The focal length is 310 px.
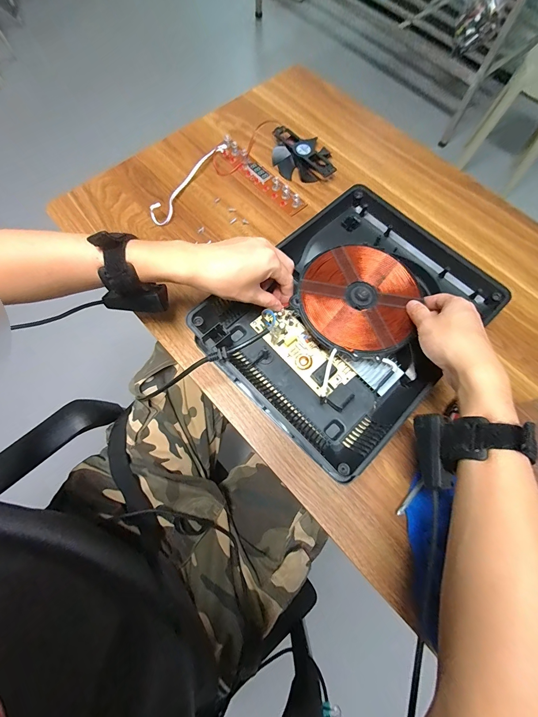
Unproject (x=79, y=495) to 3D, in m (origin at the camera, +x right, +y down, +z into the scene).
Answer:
(-0.284, 0.206, 0.462)

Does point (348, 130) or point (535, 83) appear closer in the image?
point (348, 130)

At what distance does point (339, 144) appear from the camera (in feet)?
1.889

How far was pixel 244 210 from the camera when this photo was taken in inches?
20.19

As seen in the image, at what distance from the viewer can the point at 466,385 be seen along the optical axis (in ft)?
0.887

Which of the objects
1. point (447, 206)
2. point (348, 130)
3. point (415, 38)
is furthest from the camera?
point (415, 38)

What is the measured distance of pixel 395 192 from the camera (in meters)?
0.536

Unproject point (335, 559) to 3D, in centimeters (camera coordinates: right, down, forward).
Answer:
(13.3, 40.4, 61.8)

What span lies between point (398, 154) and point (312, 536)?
0.697 metres

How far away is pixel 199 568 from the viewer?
1.455 ft

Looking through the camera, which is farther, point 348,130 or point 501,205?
point 348,130

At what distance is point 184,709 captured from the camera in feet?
0.919

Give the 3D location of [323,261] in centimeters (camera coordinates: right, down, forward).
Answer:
(7.2, -12.8, 40.5)

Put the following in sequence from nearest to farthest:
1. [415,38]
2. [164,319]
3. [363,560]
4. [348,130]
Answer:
[363,560] < [164,319] < [348,130] < [415,38]

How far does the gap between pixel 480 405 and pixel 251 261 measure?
0.257 meters

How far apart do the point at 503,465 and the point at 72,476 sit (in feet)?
1.761

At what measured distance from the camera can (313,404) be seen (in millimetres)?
384

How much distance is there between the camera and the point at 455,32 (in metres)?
1.404

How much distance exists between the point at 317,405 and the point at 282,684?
1.332 feet

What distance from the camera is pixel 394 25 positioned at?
60.21 inches

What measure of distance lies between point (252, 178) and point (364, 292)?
0.308 metres

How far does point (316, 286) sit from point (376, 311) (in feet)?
0.267

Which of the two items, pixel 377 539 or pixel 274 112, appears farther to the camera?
pixel 274 112
